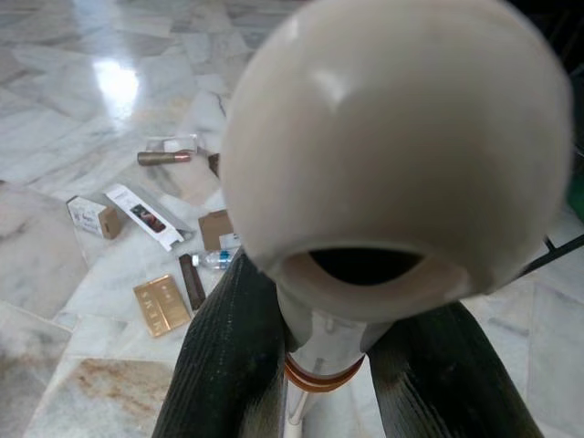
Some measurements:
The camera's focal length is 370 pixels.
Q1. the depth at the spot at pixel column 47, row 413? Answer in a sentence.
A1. I'd say 680 mm.

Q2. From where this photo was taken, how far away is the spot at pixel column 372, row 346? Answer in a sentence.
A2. I'd estimate 78 mm.

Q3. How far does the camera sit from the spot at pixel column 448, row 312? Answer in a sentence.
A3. I'd say 64 mm.

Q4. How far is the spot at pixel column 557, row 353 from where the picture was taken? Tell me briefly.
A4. 822 mm, roughly.

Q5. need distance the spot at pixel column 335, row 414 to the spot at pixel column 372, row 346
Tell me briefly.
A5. ~726 mm

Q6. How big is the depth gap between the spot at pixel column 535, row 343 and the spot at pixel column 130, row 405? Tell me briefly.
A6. 137 mm, approximately.

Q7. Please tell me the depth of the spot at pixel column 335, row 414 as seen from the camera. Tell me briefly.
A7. Around 709 mm.

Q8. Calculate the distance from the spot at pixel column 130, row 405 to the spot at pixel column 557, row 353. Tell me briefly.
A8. About 907 mm apart.

